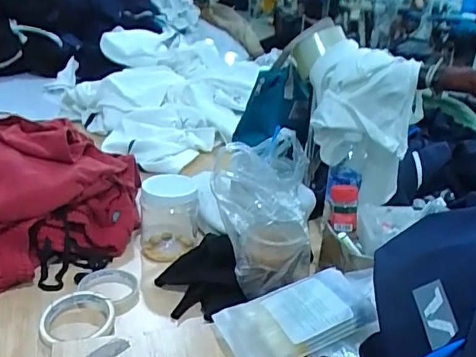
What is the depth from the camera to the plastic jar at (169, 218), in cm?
85.2
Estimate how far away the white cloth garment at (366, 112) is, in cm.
88.5
